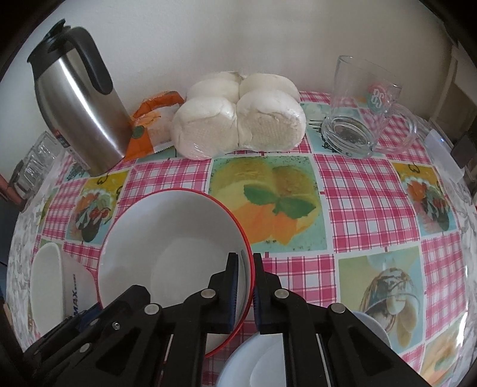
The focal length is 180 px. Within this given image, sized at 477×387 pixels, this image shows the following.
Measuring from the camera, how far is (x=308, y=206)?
169 mm

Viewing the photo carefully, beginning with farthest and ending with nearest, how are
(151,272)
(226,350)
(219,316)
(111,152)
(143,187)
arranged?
(111,152) → (143,187) → (151,272) → (226,350) → (219,316)

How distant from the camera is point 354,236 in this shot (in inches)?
5.88

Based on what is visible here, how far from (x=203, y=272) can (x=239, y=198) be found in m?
0.08

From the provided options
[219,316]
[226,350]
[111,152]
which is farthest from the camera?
[111,152]

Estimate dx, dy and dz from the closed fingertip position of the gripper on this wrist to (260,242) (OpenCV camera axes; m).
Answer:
(0.015, -0.008, 0.030)

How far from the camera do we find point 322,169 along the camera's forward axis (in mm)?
189

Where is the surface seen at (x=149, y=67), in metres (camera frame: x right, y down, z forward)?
(-0.188, -0.289, 0.250)

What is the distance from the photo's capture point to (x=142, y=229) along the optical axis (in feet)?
0.44

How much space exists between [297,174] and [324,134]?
86 mm

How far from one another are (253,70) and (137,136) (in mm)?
250

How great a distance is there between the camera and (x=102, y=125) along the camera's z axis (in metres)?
0.19

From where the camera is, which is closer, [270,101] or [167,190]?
[167,190]

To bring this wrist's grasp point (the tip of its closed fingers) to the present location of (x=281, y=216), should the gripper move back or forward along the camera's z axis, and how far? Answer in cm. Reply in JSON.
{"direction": "forward", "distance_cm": 3.8}

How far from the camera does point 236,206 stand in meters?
0.18

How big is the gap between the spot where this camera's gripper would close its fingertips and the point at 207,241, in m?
0.04

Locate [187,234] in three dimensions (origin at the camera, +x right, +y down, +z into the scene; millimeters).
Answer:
(-48, 22, 156)

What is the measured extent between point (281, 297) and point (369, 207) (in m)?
0.15

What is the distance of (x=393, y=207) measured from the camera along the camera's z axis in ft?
0.51

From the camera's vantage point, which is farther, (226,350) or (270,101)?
(270,101)

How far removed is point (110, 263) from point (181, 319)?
9.1cm

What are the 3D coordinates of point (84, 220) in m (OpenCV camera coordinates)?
(-0.231, 0.016, 0.196)

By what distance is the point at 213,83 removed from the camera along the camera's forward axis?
0.18m

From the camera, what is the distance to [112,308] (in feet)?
0.25

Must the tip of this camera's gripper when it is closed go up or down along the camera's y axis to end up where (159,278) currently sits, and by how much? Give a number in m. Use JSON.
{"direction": "down", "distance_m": 0.026}

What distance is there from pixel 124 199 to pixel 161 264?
0.11 metres

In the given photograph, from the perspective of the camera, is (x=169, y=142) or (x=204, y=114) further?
(x=169, y=142)
